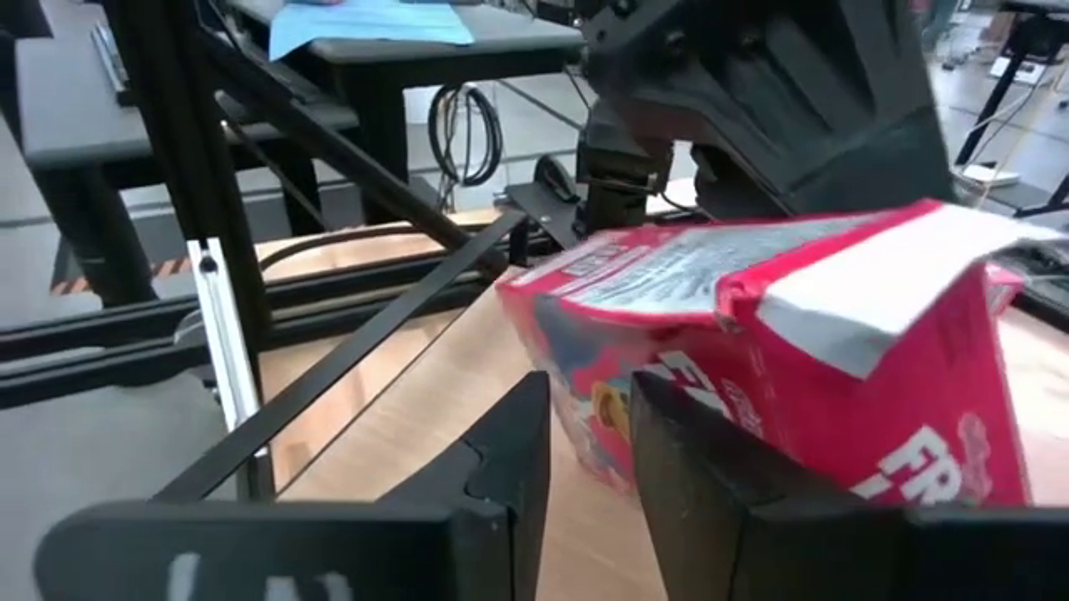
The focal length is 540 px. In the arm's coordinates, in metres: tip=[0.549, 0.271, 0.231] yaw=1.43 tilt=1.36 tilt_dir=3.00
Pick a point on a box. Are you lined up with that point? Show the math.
Box: pixel (754, 333)
Spot straight below the gripper: (595, 397)
Offset right in the picture: about 0.020 m
Offset up in the picture: about -0.015 m, after correcting for the viewing angle (in raw pixels, the point is above the landing spot)
Picture right, in the arm's axes = (cos(yaw), sin(yaw)) = (cos(1.43), sin(1.43)) = (0.140, 0.990)
Picture up, in the arm's axes = (-sin(yaw), cos(yaw)) = (-0.990, 0.140)
Move = offset right * picture right + offset up * picture up = 0.020 * (0.140, 0.990) + (-0.015) * (-0.990, 0.140) = (0.018, 0.018) m
Target = tip + move = (0.549, 0.271) + (0.018, 0.018) = (0.567, 0.289) m
Length of the move = sqrt(0.018^2 + 0.018^2) = 0.025 m
Lined up (within 0.02 m)? 0.025 >= 0.02, so no
